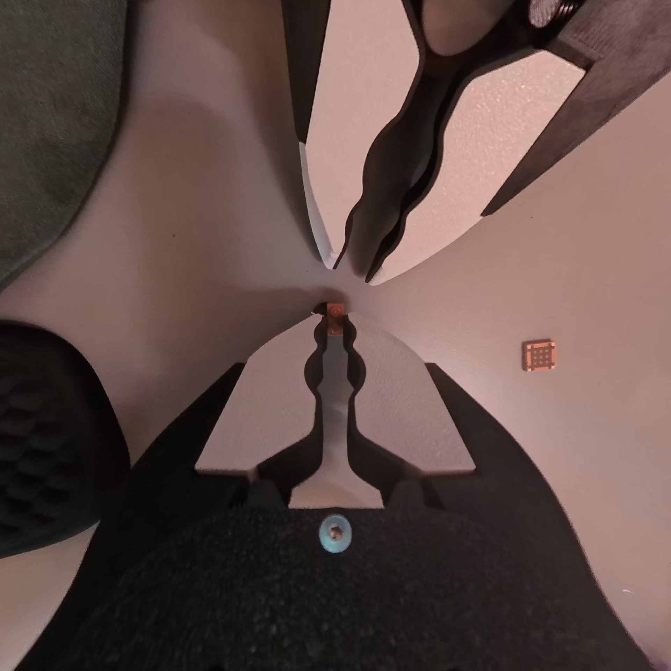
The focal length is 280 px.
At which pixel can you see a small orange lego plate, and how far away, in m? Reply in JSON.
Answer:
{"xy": [333, 318], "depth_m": 0.148}

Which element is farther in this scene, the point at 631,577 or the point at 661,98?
the point at 631,577

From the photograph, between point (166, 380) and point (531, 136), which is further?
point (166, 380)

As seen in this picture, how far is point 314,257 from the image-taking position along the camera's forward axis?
0.151 meters

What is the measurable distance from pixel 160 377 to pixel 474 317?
0.592 ft

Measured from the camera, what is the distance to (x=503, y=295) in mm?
154

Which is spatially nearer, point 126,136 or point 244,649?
point 244,649

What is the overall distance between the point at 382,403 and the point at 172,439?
0.181 ft

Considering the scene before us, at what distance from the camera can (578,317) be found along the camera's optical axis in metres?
0.156

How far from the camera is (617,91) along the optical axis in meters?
0.072

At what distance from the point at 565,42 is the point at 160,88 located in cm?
16.4

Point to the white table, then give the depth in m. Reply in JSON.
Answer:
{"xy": [217, 254], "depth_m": 0.150}

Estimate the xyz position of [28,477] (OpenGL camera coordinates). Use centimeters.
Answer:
(-16.2, -7.5, -14.9)

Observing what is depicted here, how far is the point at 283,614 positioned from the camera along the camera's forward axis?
41 mm

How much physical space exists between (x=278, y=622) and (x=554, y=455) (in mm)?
193

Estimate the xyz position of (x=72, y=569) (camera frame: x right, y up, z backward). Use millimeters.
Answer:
(-168, -150, -180)

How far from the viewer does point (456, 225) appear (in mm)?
105

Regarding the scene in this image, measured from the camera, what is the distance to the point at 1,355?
0.140m

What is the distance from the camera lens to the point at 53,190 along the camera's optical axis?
120mm
